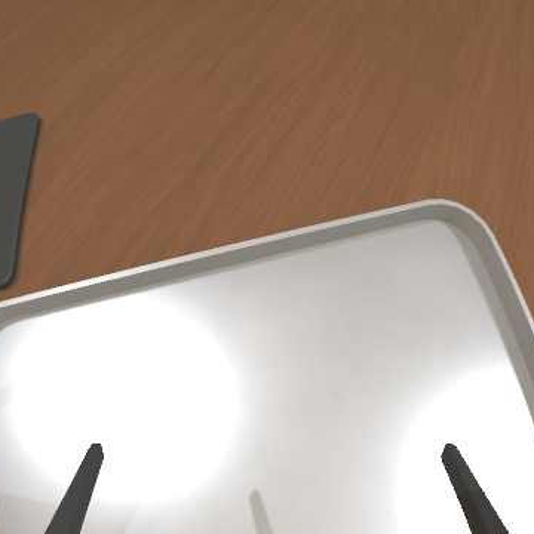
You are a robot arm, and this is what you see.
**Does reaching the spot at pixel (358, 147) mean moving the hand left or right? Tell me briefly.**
The spot at pixel (358, 147)? right.

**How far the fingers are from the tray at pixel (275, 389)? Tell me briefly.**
Roughly 108 millimeters.

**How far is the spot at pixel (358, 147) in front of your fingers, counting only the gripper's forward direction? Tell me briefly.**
Estimated 212 millimeters.

